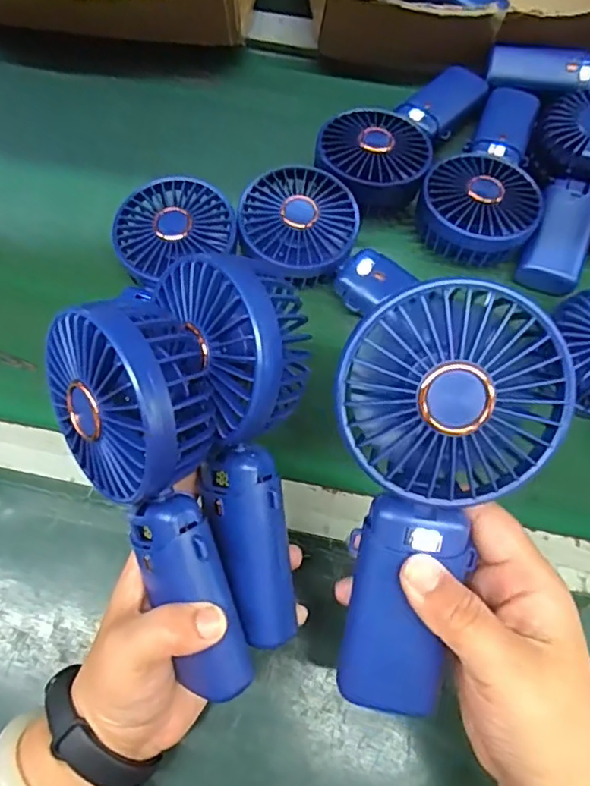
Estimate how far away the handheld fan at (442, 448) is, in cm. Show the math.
Opposite edges: (428, 281), (428, 715)
True span ≈ 18.1 cm
Span in pixels = 715 − 281 = 434 px
Focal length ≈ 600 px
Distance = focal length × true span / span in pixels = 600 × 18.1 / 434 = 25.0 cm
